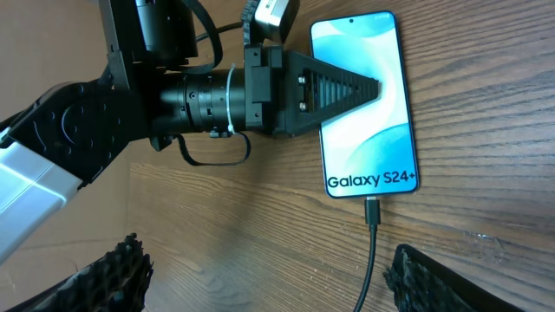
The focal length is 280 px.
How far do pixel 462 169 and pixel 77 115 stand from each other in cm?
27.0

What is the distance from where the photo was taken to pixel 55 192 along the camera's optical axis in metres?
0.19

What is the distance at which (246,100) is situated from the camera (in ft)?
0.67

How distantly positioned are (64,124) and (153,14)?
101mm

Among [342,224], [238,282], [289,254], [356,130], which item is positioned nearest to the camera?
[356,130]

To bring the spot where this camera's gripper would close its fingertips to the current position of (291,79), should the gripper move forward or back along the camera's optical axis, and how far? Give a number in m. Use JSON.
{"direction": "forward", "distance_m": 0.127}

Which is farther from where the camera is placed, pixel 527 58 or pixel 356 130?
pixel 356 130

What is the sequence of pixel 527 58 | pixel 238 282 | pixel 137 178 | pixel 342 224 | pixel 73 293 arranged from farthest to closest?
pixel 137 178
pixel 238 282
pixel 342 224
pixel 527 58
pixel 73 293

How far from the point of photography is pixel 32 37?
2.269 feet

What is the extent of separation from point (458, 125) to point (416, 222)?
0.08 meters

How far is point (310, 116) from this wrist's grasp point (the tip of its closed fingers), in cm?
14.9

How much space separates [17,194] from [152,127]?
9.7 centimetres

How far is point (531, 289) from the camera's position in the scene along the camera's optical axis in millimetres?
179

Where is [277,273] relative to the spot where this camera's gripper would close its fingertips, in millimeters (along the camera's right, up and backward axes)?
(4, -112, -254)

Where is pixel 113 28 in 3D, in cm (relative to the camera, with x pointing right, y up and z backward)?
(-11.5, 9.0, -19.8)

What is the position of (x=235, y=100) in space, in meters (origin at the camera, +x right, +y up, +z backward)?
(-0.031, 0.043, -0.221)

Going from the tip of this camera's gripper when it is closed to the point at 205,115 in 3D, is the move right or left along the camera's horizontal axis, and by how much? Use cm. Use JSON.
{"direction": "left", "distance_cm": 5.7}

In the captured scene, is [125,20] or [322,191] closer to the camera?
[125,20]

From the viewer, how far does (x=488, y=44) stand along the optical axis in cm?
20.1

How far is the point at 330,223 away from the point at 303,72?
15.8 centimetres

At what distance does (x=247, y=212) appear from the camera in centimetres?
39.9

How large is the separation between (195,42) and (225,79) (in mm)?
50

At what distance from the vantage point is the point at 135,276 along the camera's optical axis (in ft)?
0.28

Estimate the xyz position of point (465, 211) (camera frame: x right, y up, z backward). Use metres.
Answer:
(0.141, -0.042, -0.207)

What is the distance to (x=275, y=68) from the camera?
0.21m

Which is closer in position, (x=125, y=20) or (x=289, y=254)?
(x=125, y=20)

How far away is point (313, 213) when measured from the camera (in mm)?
311
